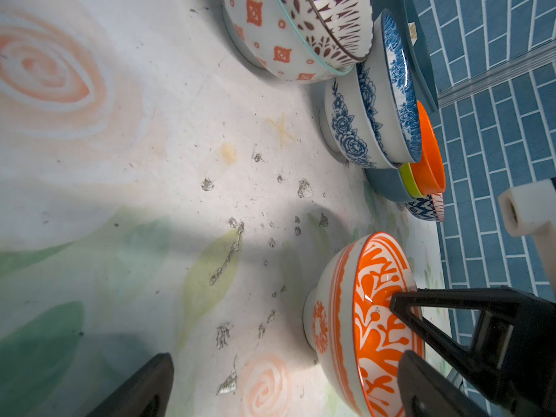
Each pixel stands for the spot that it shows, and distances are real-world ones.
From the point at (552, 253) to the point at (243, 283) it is 7.5 in.
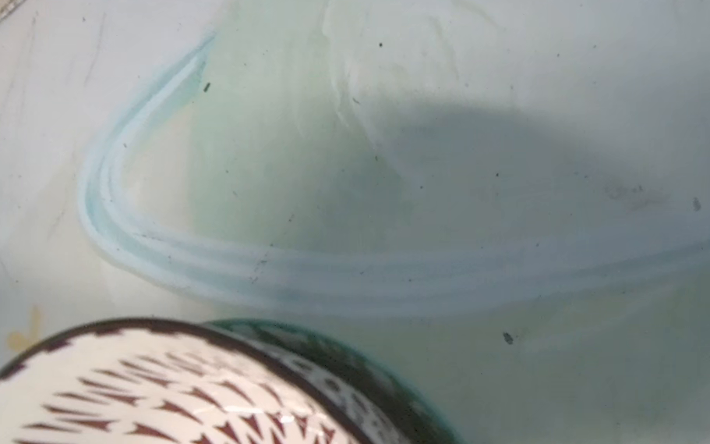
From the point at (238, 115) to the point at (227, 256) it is 1.8 in.
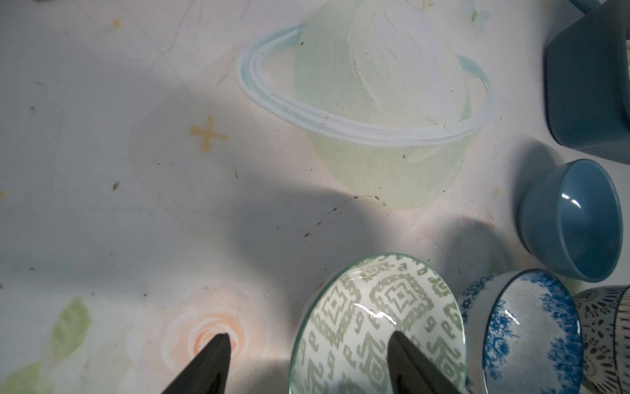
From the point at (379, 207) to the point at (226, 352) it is 6.1 in.
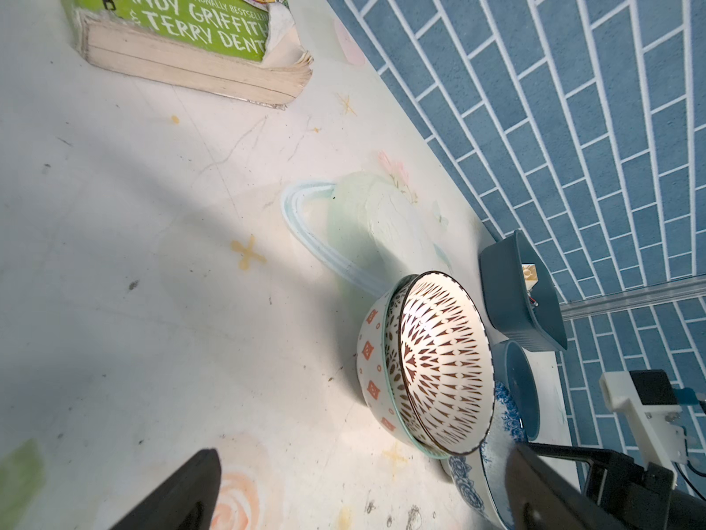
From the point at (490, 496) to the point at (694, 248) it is 28.6 in.
